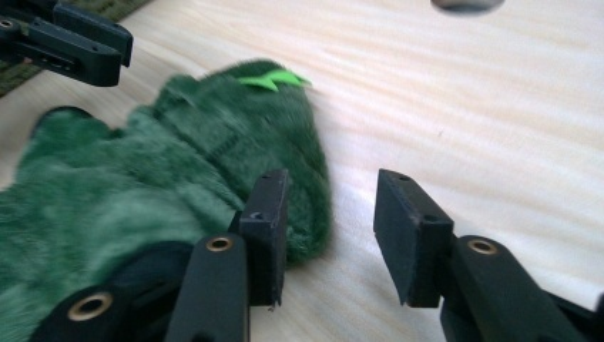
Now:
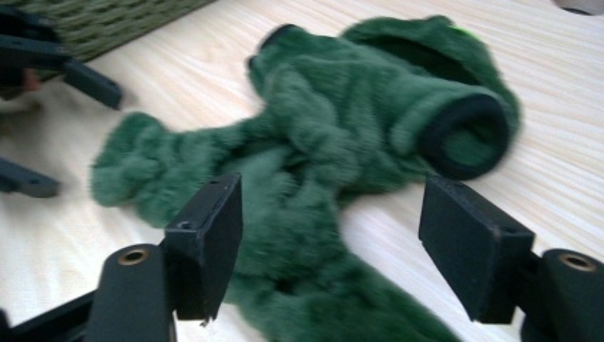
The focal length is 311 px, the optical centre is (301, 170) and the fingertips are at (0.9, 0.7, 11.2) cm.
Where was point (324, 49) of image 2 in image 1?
[80, 142]
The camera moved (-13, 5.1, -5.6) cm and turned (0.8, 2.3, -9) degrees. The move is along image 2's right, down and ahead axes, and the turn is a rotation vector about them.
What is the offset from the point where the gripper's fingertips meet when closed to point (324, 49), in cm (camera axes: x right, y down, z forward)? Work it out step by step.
In image 1: (80, 142)
Lens distortion: small
With the camera's turn undone = (80, 142) rotated by (-0.8, -2.3, 9) degrees = (68, 109)
Disparity in x = 68 − 324 = -256 px
Pixels from centre = 68 − 301 = -233 px
Depth = (focal length × move right − pixels from centre × move ahead) ÷ disparity = (311 × (-13) − (-233) × (-5.6)) ÷ (-256) = (-4043 − 1304.8) ÷ (-256) = -5347.8 ÷ (-256) = 20.9 cm
Right of the camera = (x − centre x) × depth ÷ focal length = (324 − 301) × 20.9 ÷ 311 = 1.5 cm
Down from the camera = (y − centre y) × depth ÷ focal length = (49 − 170) × 20.9 ÷ 311 = -8.1 cm
From the fingertips = (right, down, depth) − fingertips = (1.5, -8.1, 20.9) − (0.9, 0.7, 11.2) = (0.6, -8.8, 9.7) cm
Between the fingers? no
